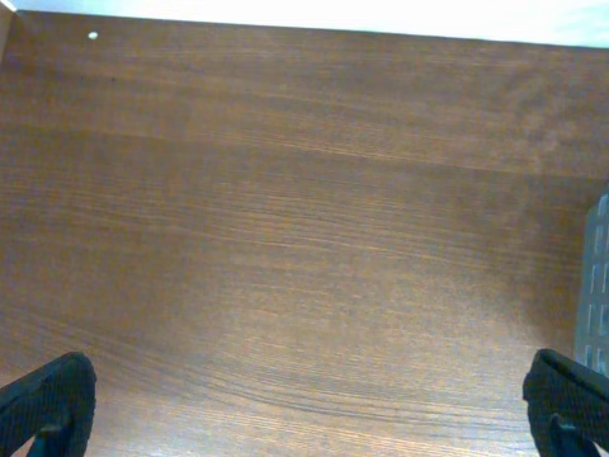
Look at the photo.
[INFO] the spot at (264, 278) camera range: 0.437 m.
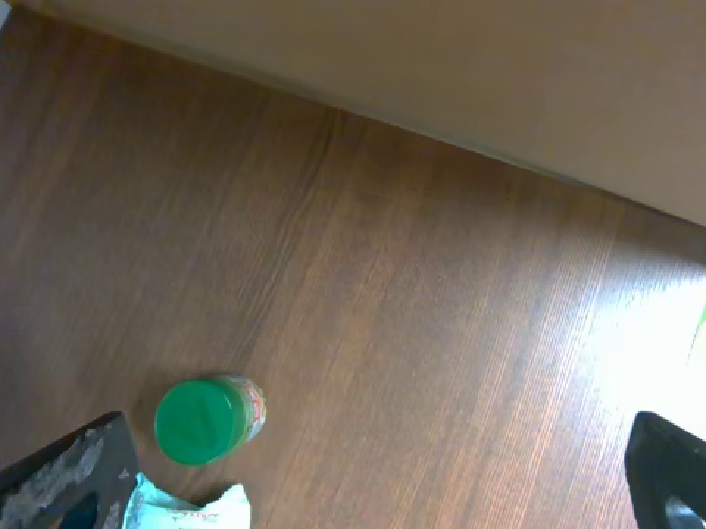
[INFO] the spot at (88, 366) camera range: 0.492 m.
